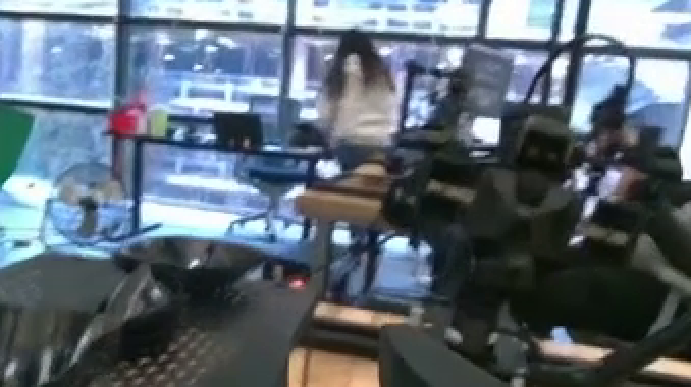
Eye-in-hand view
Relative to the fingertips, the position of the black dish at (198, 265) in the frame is higher.
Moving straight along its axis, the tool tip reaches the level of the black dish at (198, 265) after 31.8 cm.
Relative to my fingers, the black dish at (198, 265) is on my left.
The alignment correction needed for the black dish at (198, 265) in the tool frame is 6.4 cm left and 11.1 cm down.
